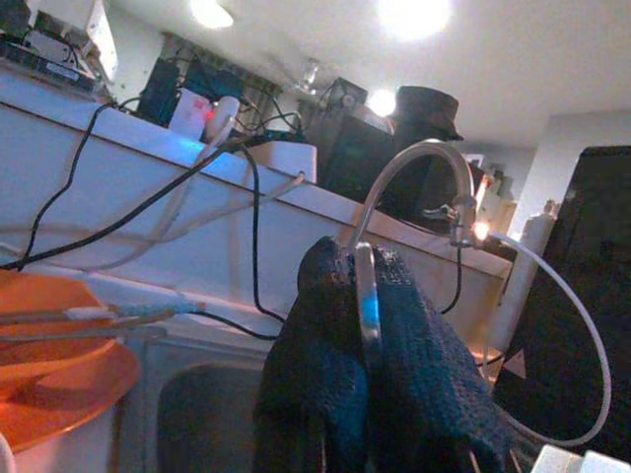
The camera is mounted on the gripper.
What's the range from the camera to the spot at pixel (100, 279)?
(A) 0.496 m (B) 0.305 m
(A) 0.496 m
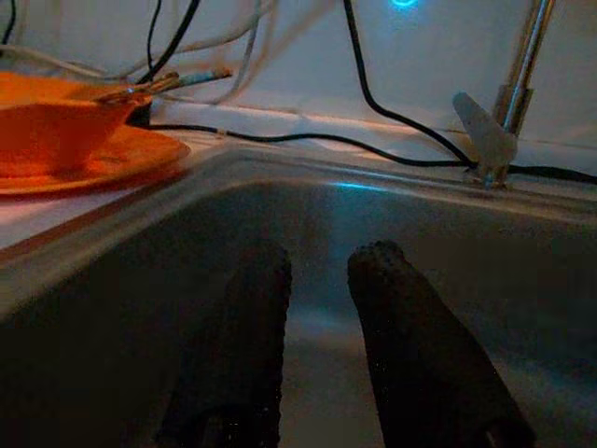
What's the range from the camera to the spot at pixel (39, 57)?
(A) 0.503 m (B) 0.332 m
(A) 0.503 m
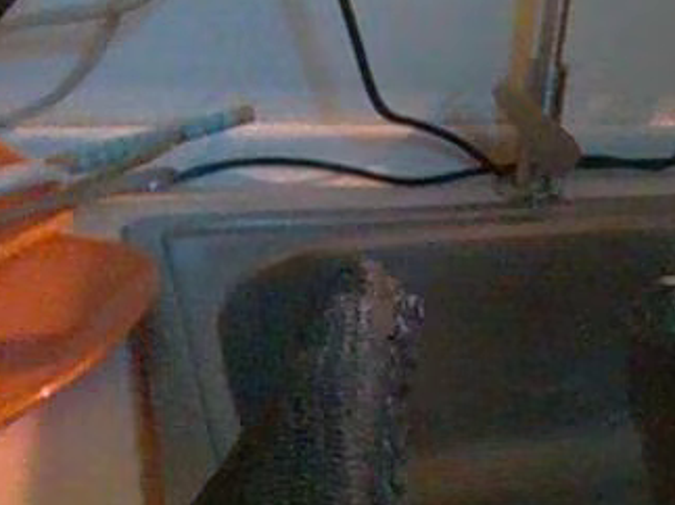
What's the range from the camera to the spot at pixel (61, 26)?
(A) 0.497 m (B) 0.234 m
(A) 0.497 m
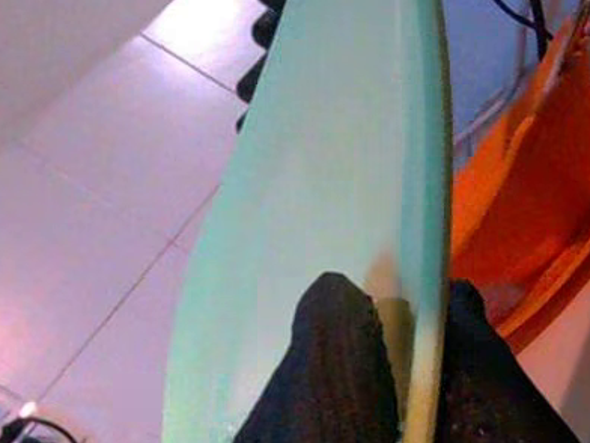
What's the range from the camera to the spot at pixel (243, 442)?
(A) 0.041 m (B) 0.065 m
(B) 0.065 m
